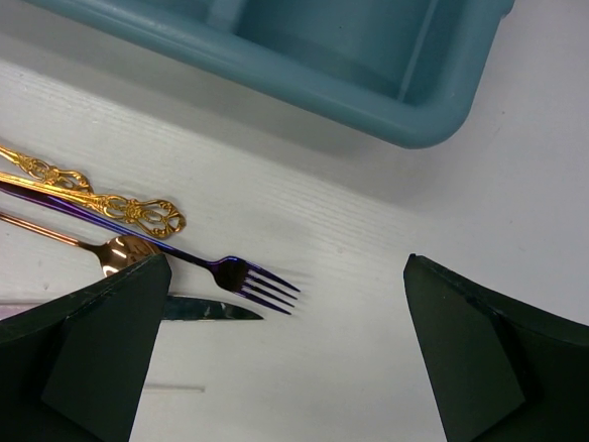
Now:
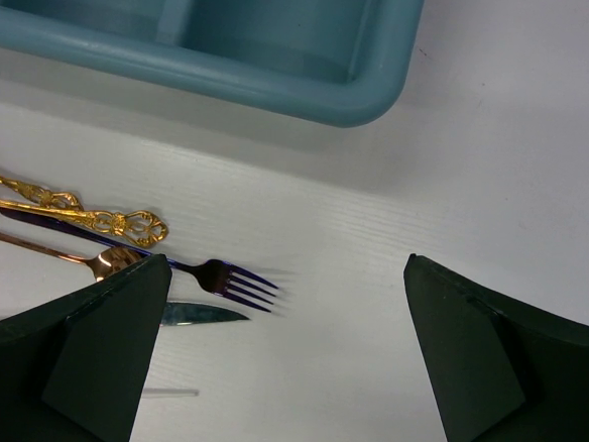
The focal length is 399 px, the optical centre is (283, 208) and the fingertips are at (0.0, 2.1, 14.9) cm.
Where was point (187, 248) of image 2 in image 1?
[205, 243]
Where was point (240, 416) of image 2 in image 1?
[246, 413]
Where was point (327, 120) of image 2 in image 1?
[388, 138]
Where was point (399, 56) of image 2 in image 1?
[469, 87]
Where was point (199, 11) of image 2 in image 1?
[254, 0]
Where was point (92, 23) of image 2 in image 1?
out of view
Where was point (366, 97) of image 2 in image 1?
[434, 123]
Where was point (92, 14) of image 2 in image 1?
out of view
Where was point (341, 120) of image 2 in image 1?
[406, 141]
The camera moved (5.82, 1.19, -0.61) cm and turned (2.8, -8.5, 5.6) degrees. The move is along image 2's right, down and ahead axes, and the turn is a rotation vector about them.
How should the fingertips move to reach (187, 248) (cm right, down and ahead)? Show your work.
In image 1: (205, 243)
Lens distortion: small
With the camera's turn undone = (205, 243) rotated by (-2.8, 8.5, -5.6) degrees = (269, 266)
Parallax in x = 269 - 187 = 82 px
Pixels from centre = 269 - 283 = -14 px
Depth = (focal length · move right - pixels from centre · move ahead) / parallax = (399 · 5.82 - (-14) · (-0.61)) / 82 = (2322.18 - 8.54) / 82 = 2313.64 / 82 = 28.2 cm
Right of the camera = (x - centre x) · depth / focal length = (187 - 283) · 28.2 / 399 = -6.8 cm
Down from the camera = (y - centre y) · depth / focal length = (248 - 208) · 28.2 / 399 = 2.8 cm
From the fingertips = (right, down, depth) - fingertips = (-6.8, 2.8, 28.2) - (0.0, 2.1, 14.9) = (-6.8, 0.7, 13.3) cm
Between the fingers? no
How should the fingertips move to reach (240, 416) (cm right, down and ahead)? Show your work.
In image 1: (246, 413)
Lens distortion: small
With the camera's turn undone = (246, 413) rotated by (-2.8, 8.5, -5.6) degrees = (327, 438)
Parallax in x = 327 - 240 = 87 px
Pixels from centre = 327 - 283 = 44 px
Depth = (focal length · move right - pixels from centre · move ahead) / parallax = (399 · 5.82 - 44 · (-0.61)) / 87 = (2322.18 - (-26.84)) / 87 = 2349.02 / 87 = 27.0 cm
Right of the camera ≈ -3.0 cm
Down from the camera ≈ 14.2 cm
From the fingertips = (right, down, depth) - fingertips = (-3.0, 14.2, 27.0) - (0.0, 2.1, 14.9) = (-3.0, 12.1, 12.1) cm
Between the fingers? no
